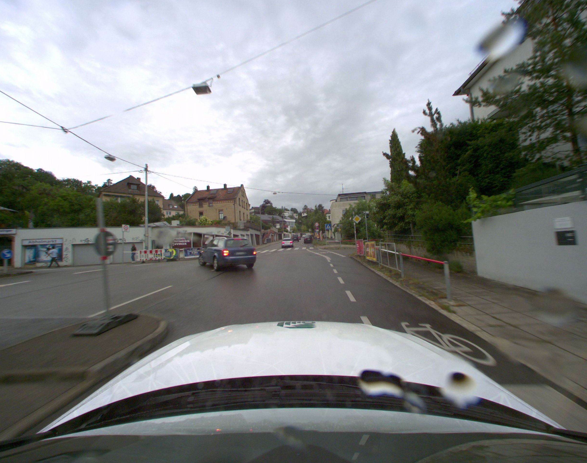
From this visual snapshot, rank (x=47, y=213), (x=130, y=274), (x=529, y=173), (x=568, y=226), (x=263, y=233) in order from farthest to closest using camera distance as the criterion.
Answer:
1. (x=263, y=233)
2. (x=47, y=213)
3. (x=130, y=274)
4. (x=529, y=173)
5. (x=568, y=226)

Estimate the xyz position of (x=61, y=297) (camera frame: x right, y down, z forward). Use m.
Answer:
(-6.16, 1.73, 6.21)

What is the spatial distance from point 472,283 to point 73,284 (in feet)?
40.6

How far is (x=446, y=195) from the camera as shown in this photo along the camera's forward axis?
8899 millimetres

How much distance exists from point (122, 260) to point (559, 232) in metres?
28.7

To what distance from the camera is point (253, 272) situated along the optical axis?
935 cm

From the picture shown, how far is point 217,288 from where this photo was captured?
6.69 meters

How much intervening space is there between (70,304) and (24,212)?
34.4m

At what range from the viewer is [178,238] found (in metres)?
25.6

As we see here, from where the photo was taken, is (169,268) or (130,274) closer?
(130,274)

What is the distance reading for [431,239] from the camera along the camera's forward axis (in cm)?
862

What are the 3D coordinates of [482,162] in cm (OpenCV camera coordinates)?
(788, -284, 978)

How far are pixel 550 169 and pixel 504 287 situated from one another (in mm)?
4710

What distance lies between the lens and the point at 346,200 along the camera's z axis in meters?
48.1

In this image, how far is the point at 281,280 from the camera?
7757 millimetres

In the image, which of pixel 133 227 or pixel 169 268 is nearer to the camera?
pixel 169 268

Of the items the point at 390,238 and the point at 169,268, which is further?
the point at 390,238

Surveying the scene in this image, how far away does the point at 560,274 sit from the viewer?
456 centimetres

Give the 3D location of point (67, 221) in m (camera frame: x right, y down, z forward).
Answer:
(-24.50, -1.07, 25.39)

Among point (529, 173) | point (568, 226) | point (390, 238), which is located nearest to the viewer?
point (568, 226)

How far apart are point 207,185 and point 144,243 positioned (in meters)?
36.9

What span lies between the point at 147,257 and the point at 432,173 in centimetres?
2061

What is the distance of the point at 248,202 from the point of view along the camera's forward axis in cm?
6183
